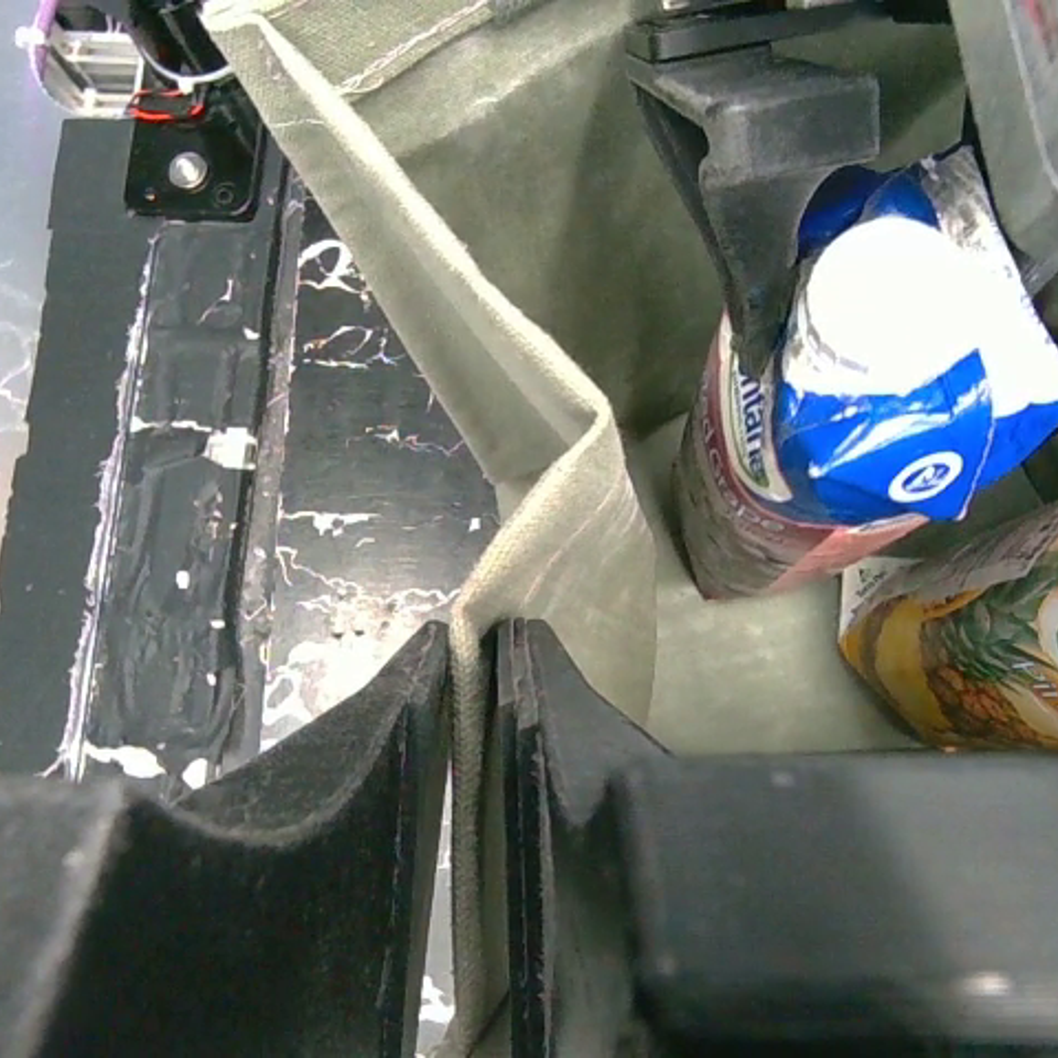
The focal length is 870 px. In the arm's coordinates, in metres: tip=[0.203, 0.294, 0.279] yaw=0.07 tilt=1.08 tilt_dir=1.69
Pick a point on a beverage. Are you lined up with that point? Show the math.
Beverage: pixel (887, 386)
Going straight down, the gripper lands at: (476, 634)
Error right in the image ~ 0.081 m
Error up in the image ~ 0.051 m
Image right, in the arm's axes = (cos(yaw), sin(yaw)) = (cos(0.07), sin(0.07)) = (0.998, 0.070)
Image up, in the arm's axes = (-sin(yaw), cos(yaw)) = (-0.070, 0.998)
Move = error right * image right + error up * image up = 0.081 * (0.998, 0.070) + 0.051 * (-0.070, 0.998) = (0.077, 0.057) m
Goal = tip + move = (0.203, 0.294) + (0.077, 0.057) = (0.280, 0.351) m
Distance to move = sqrt(0.077**2 + 0.057**2) = 0.096 m
Lined up (within 0.02 m)? 0.096 >= 0.02, so no
